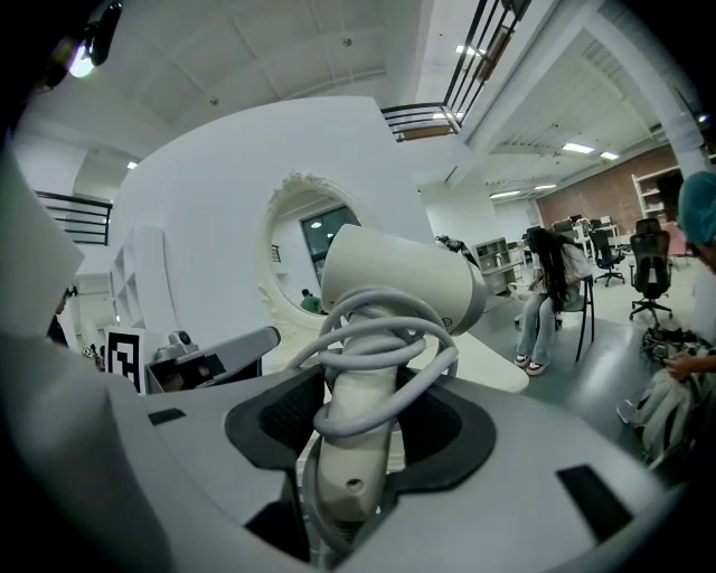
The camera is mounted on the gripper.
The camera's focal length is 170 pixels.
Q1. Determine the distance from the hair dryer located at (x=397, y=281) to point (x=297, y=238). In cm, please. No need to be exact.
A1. 75 centimetres.

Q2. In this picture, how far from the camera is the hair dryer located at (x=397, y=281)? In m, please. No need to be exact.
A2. 0.11 metres.

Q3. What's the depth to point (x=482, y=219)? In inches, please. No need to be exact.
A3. 123 inches.

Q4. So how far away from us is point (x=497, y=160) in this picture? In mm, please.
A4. 2151 millimetres.

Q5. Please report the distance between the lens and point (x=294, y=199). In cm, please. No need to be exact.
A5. 71 centimetres.

